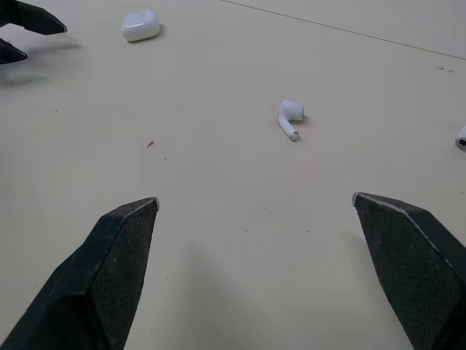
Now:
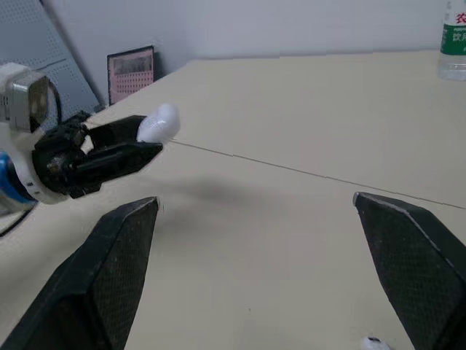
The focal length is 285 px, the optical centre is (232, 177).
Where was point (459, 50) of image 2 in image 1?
out of view
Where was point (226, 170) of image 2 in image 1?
[227, 13]
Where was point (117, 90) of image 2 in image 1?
out of view
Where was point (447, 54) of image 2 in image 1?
out of view
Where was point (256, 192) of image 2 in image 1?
[250, 29]
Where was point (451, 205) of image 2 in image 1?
[434, 54]
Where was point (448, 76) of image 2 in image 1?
out of view
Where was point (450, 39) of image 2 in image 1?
out of view
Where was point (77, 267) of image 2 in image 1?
on the gripper
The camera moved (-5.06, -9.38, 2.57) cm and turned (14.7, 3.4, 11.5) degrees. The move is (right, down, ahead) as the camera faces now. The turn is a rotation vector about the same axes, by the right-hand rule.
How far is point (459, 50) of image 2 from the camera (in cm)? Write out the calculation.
Match in image 1: out of view, so can't triangulate
Estimated depth ≈ 39.2 cm
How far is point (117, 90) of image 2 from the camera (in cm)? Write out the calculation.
Match in image 1: out of view, so can't triangulate
Estimated depth ≈ 102.4 cm
